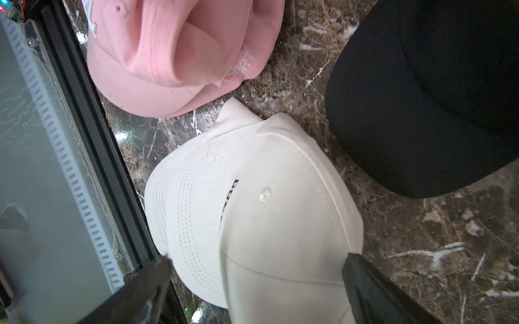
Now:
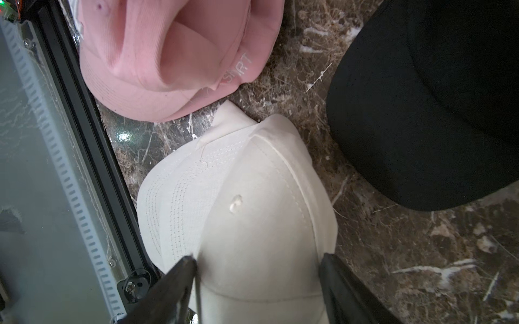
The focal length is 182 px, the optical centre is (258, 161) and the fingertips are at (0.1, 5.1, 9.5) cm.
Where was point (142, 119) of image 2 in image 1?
[147, 115]
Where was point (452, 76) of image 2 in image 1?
[442, 70]
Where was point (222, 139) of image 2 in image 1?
[229, 135]
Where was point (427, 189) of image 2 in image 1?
[419, 178]
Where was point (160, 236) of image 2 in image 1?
[167, 227]
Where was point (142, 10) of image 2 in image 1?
[157, 11]
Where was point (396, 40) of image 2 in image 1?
[389, 38]
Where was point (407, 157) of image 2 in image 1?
[401, 148]
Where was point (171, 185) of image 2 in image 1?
[177, 178]
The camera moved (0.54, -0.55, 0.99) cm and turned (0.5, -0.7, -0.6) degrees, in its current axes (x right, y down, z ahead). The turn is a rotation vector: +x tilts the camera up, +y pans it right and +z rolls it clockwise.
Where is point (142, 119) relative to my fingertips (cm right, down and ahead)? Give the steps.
Same point in image 1: (147, 115)
Lens distortion: small
Without the rotation = (147, 115) rotated by (-0.5, 0.7, 0.6) degrees = (151, 116)
Disparity in x = 151 − 142 = 9 px, too small to triangulate
Depth by eye ≈ 21.8 cm
Right of the camera ≈ -14.0 cm
Down from the camera ≈ -4.7 cm
From the fingertips = (right, down, depth) − fingertips = (-14.0, -4.7, 21.8) − (0.1, 5.1, 9.5) = (-14.1, -9.8, 12.3) cm
If I closed now, would that point be between the fingertips? no
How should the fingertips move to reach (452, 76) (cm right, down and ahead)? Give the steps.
Same point in image 1: (442, 70)
Lens distortion: small
Without the rotation = (442, 70) rotated by (-0.5, 0.7, 0.6) degrees = (447, 73)
Disparity in x = 447 − 452 = -5 px, too small to triangulate
Depth by eye ≈ 12.4 cm
Right of the camera ≈ 13.3 cm
Down from the camera ≈ -5.4 cm
From the fingertips = (right, down, depth) − fingertips = (13.3, -5.4, 12.4) − (0.1, 5.1, 9.5) = (13.2, -10.5, 2.9) cm
If I closed now, would that point be between the fingertips? no
